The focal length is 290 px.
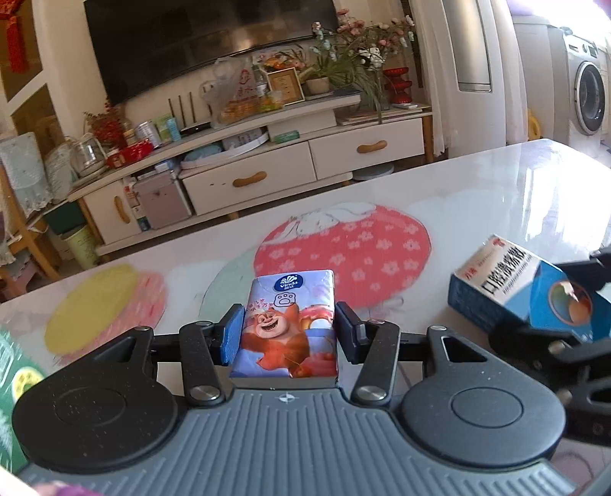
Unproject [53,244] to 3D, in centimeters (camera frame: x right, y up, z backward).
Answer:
(-149.7, 0.4, -133.4)

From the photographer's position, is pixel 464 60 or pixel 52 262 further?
pixel 52 262

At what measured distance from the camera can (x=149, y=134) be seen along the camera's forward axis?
1153mm

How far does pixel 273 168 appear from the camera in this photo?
3.848 feet

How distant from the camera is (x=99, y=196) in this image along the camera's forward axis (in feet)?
3.540

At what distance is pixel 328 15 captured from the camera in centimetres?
110.3

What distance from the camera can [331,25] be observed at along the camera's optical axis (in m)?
1.137

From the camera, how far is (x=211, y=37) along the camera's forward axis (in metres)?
1.061

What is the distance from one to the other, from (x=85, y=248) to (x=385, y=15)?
209.0 cm

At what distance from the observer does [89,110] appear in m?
1.102

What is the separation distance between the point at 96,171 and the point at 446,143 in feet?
5.995

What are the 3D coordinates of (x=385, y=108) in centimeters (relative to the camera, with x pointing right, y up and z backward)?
(46.4, 67.1, -122.1)

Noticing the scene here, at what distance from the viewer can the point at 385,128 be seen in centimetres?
120.1

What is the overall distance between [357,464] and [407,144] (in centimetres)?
145.3

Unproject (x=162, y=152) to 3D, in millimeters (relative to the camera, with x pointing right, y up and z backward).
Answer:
(-524, 382, -1043)

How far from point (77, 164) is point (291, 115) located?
111.6 centimetres

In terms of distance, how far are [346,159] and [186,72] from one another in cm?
88.3

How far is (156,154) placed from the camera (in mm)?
1041

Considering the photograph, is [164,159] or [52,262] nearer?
[164,159]

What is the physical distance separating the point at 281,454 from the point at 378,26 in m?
1.768
